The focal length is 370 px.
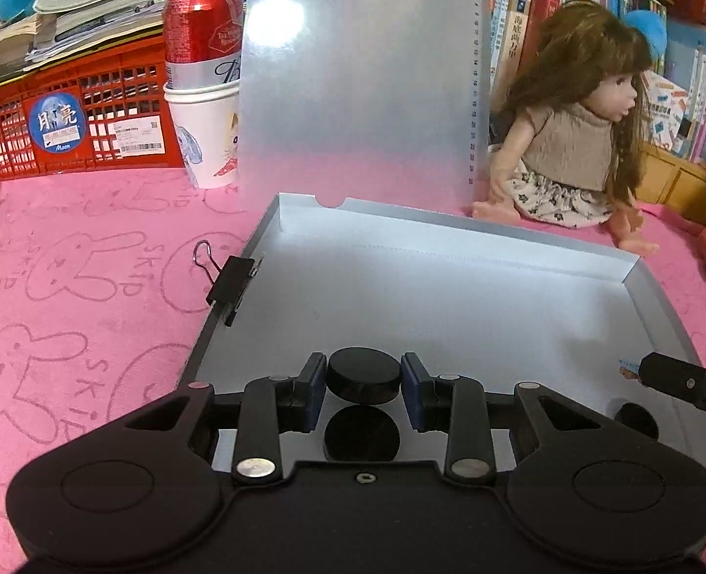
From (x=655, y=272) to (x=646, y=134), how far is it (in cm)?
20.4

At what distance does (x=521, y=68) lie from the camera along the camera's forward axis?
276 millimetres

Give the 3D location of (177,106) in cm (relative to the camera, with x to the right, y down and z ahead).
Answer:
(-14.6, -14.6, 25.0)

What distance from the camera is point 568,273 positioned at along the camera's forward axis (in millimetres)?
256

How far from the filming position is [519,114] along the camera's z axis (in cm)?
29.6

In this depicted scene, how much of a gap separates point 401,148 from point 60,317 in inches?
12.02

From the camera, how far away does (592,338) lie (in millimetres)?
213

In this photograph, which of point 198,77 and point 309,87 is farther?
point 309,87

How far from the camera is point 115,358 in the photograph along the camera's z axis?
0.580ft

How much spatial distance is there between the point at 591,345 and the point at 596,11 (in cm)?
28.7

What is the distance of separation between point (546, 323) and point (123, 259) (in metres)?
0.304

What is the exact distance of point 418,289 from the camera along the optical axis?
233mm

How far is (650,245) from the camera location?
0.282m

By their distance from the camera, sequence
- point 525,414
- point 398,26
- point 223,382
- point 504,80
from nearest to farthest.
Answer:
point 525,414 → point 223,382 → point 398,26 → point 504,80

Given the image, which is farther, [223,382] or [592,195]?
[592,195]

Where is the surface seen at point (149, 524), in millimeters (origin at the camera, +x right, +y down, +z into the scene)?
(-32, 37, 42)

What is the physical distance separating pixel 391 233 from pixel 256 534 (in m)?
0.226

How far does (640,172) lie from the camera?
0.294 meters

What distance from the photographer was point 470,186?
313mm

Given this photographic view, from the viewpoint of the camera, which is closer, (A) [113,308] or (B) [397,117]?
(A) [113,308]

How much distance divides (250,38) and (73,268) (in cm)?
23.2

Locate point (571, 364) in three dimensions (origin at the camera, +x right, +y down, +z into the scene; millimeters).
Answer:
(137, 50, 197)

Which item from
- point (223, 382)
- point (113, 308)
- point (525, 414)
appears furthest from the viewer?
point (113, 308)
